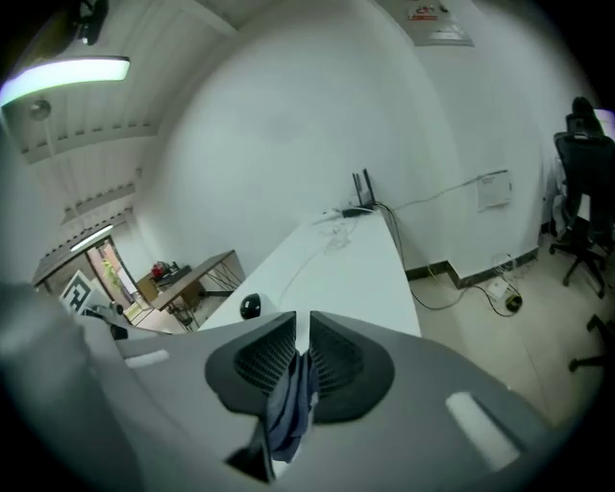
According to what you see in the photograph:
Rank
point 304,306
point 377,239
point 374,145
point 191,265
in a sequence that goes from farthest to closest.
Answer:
point 191,265 > point 374,145 > point 377,239 > point 304,306

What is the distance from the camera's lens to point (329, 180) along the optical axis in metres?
0.976

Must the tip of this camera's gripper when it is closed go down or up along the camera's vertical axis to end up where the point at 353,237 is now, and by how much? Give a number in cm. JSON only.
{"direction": "up", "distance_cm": 6.8}

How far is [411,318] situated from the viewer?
7.53 inches

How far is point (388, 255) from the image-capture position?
37.0cm

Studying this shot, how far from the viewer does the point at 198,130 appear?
1017 millimetres

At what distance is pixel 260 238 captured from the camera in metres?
1.380

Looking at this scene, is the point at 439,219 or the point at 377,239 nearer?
the point at 377,239

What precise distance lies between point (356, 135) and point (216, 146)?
118.0 cm

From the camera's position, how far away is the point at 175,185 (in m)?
1.407

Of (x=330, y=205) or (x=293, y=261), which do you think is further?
(x=330, y=205)

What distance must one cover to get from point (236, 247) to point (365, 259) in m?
1.472

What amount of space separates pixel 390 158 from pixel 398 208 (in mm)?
337

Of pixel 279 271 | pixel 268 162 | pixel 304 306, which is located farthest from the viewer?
pixel 268 162

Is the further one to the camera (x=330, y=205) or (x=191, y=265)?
(x=191, y=265)

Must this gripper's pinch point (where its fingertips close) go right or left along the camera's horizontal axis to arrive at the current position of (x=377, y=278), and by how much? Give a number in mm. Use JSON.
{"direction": "right", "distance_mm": 173}

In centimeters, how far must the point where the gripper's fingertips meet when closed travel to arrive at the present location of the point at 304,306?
25.2

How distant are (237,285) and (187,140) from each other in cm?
181.6

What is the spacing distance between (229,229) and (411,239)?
1.683 m

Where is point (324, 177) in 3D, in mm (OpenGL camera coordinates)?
(131, 456, -977)

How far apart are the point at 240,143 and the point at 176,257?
2.393 m

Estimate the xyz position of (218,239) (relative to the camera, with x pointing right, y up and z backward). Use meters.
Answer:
(-1.029, 0.021, -1.567)

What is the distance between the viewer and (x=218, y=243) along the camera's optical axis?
5.238 ft

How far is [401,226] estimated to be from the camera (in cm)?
93.0

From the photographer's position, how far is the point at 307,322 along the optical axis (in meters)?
0.286

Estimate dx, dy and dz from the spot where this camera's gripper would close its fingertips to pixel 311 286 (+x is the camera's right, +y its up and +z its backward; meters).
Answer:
(0.023, -0.073, -0.286)

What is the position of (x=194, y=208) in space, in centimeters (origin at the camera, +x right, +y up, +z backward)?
(-132.3, 39.9, -146.1)
